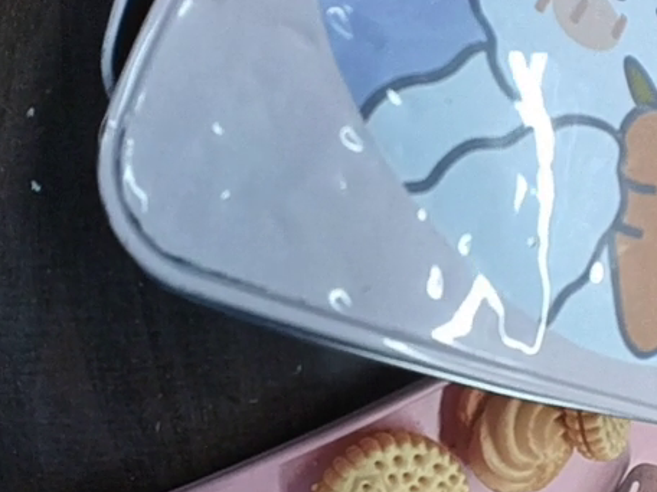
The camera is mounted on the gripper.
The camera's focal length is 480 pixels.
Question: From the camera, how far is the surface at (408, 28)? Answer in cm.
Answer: 7.1

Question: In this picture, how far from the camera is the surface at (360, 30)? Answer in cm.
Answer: 7.0

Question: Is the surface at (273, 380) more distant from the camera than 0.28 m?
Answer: No

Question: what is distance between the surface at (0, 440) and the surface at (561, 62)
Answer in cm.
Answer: 17.5

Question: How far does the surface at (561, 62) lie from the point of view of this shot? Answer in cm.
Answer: 7.5

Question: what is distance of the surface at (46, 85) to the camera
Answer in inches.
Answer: 4.7

